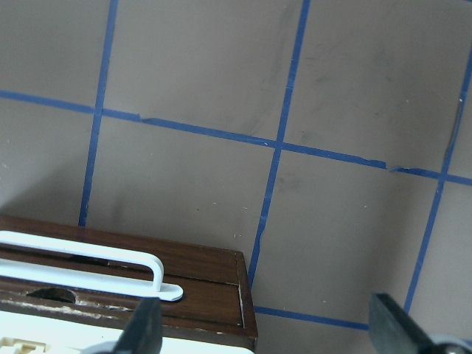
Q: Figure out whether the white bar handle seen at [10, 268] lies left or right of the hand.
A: left
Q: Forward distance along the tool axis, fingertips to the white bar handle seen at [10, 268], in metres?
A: about 0.144 m
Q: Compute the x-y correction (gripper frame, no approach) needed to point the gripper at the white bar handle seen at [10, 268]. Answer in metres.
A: left 0.217 m, then down 0.038 m
